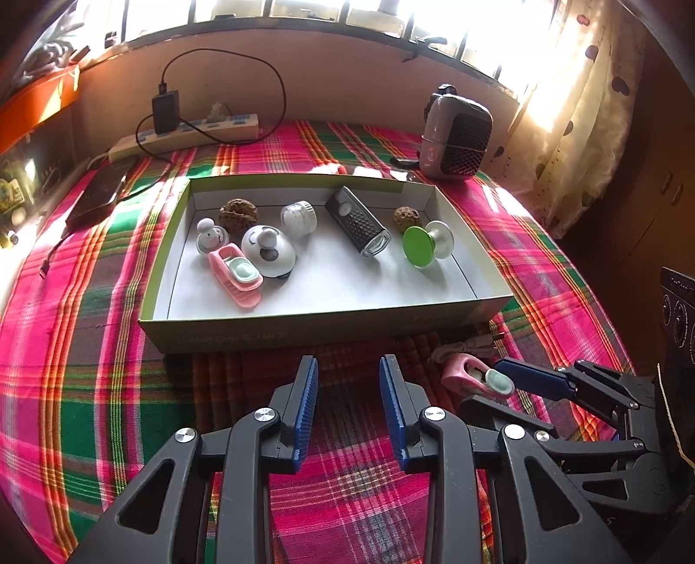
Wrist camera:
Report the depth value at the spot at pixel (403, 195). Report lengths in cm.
~25.6 cm.

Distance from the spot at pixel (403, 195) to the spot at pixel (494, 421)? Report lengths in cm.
~22.3 cm.

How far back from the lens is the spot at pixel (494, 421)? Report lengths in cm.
~10.5 cm.

